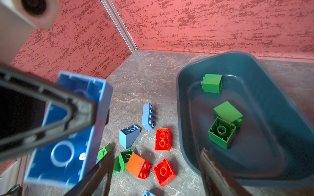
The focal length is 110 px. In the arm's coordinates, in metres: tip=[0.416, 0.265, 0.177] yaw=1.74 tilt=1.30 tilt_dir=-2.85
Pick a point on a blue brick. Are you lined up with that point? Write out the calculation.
Blue brick: pixel (68, 152)
Where the gripper would land if lowered straight down: (191, 188)
Offset right in the image ≈ -0.042 m
Offset up in the image ≈ -0.005 m (measured parallel to the ground, though from here the point appears above the landing spot)
Image right, in the arm's axes = (cos(yaw), sin(yaw)) = (cos(1.74), sin(1.74)) = (-0.168, 0.986)
Image up, in the arm's axes = (-sin(yaw), cos(yaw)) = (-0.986, -0.168)
Move = offset right × image right + offset up × image up = -0.042 × (-0.168, 0.986) + (-0.005) × (-0.986, -0.168) = (0.012, -0.041) m
Target = tip + move = (0.416, 0.265) + (0.012, -0.041) = (0.428, 0.224) m
Length of the move = √(0.012² + (-0.041)²) = 0.043 m
Lined up (within 0.02 m)? 0.043 ≥ 0.02, so no
